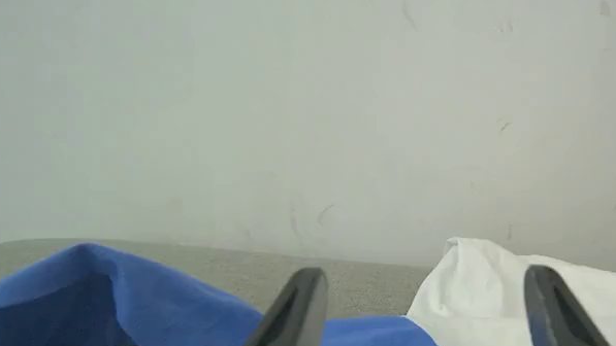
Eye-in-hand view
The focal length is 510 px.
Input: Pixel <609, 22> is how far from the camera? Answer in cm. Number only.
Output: 48.3
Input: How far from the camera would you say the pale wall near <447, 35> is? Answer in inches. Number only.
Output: 20.9
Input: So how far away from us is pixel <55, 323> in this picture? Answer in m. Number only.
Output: 0.306
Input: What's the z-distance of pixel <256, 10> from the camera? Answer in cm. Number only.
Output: 57.1
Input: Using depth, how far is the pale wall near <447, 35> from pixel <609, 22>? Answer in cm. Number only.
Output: 17.0
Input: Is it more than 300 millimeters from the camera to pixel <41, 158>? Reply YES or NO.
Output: YES.
